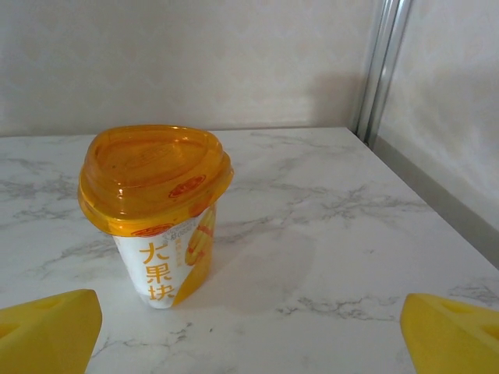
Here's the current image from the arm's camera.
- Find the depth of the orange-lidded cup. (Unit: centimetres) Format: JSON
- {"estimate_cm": 17.6}
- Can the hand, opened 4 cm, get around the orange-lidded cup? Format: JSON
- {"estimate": false}
